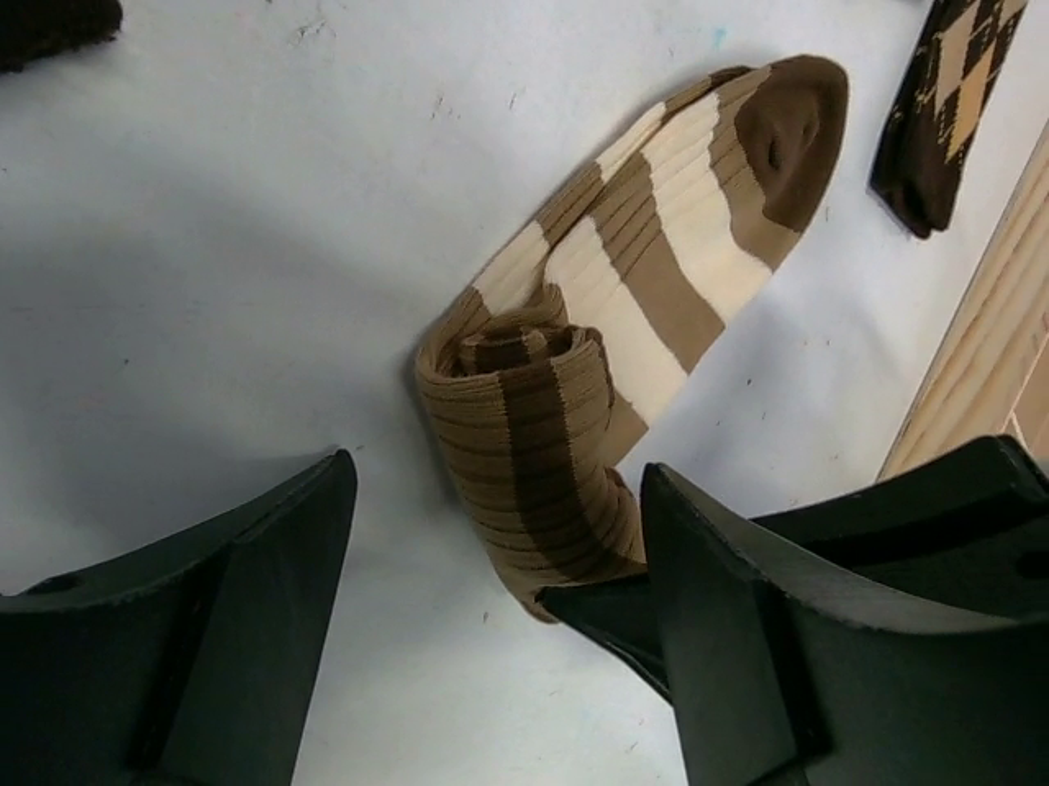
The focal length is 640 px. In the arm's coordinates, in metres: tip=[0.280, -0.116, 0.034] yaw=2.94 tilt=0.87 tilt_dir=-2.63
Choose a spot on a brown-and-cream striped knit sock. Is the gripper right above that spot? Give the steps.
Brown-and-cream striped knit sock: pixel (577, 334)
Spot straight below the gripper: (496, 473)
Error right in the picture ≈ 0.020 m
Error up in the picture ≈ 0.031 m
Picture right, in the arm's axes = (cos(yaw), sin(yaw)) = (cos(2.94), sin(2.94)) = (-0.980, 0.200)
Picture up, in the arm's axes = (-sin(yaw), cos(yaw)) = (-0.200, -0.980)
Move = error right × picture right + error up × picture up = 0.020 × (-0.980, 0.200) + 0.031 × (-0.200, -0.980) = (-0.026, -0.026) m
Goal = tip + move = (0.280, -0.116) + (-0.026, -0.026) = (0.254, -0.142) m
Length of the move = √((-0.026)² + (-0.026)²) = 0.037 m
Lined up (within 0.02 m)? 0.037 ≥ 0.02, so no
